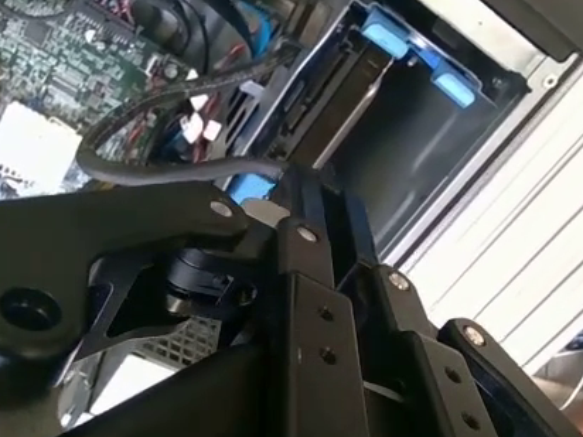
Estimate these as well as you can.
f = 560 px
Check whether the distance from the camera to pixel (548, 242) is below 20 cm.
No.
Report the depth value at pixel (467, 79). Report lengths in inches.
7.9 in.
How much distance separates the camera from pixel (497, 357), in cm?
11.5 cm.
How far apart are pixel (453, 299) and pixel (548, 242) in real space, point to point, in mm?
85 mm.
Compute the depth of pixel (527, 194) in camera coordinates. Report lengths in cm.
40.5 cm.
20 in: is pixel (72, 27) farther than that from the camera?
No.
